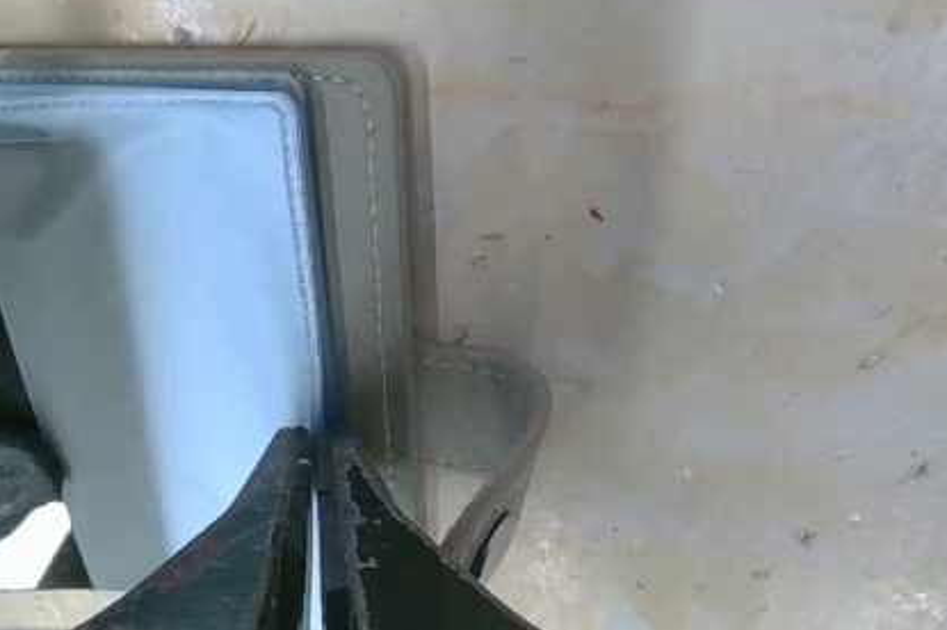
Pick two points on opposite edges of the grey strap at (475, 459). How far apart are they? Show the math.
Physical span ≈ 1.6 cm
Edge pixels: (423, 459), (535, 459)
Apparent span = 535 - 423 = 112 px
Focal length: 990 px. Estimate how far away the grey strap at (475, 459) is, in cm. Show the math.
Depth = focal length × physical span / apparent span = 990 × 1.6 / 112 = 14.1 cm
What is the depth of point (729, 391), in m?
0.129
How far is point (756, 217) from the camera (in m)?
0.118
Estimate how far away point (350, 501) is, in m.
0.110
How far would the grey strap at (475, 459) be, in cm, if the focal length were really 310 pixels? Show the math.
Depth = focal length × physical span / apparent span = 310 × 1.6 / 112 = 4.4 cm
